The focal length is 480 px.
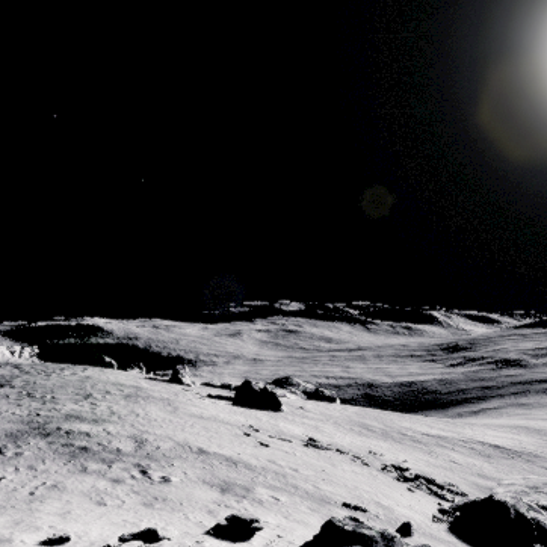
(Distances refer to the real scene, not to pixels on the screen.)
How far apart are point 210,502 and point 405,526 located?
22.9ft

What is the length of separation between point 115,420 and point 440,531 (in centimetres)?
2066

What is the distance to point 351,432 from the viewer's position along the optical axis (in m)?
47.0

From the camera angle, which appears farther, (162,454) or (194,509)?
(162,454)

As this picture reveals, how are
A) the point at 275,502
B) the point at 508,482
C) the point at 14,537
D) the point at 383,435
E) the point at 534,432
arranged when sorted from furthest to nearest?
the point at 534,432 > the point at 383,435 > the point at 508,482 > the point at 275,502 > the point at 14,537

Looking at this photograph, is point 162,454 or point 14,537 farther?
point 162,454

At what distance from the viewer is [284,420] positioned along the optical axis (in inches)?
1826

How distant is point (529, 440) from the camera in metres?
57.0

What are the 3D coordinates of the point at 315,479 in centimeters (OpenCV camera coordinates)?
(221, 1024, 2462)

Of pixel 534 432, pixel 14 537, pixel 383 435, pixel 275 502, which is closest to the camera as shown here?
pixel 14 537

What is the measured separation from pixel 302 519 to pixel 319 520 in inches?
28.6

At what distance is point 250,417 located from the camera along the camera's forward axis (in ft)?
143

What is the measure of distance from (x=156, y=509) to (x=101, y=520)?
2.59 m

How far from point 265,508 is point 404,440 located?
112 ft

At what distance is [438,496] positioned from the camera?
96.8 feet

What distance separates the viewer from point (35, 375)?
186 ft

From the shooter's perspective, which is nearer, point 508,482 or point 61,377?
point 508,482

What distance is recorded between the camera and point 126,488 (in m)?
18.4

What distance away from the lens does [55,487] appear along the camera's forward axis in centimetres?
1818

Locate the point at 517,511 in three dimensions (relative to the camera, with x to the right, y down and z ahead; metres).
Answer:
(11.23, 10.86, 21.92)

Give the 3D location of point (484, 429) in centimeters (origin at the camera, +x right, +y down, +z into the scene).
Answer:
(2782, 2049, 6249)

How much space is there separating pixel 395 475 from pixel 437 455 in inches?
489

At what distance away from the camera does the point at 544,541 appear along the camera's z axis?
22.0m
